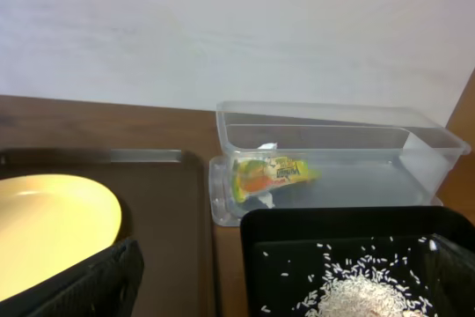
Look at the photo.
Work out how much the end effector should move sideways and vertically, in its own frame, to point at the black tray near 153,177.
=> The alignment correction needed for the black tray near 153,177 in the gripper's frame is 0.168 meters to the left and 0.113 meters down.
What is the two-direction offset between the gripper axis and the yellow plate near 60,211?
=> To line the gripper up with the yellow plate near 60,211 in its own frame, it should move 0.237 meters to the left and 0.110 meters down.
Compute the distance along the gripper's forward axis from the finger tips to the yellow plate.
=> The approach-axis offset between the TCP and the yellow plate is 0.181 meters.
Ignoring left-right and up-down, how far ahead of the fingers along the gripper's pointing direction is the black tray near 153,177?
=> The forward offset of the black tray near 153,177 from the gripper's fingertips along the gripper's axis is 0.264 meters.
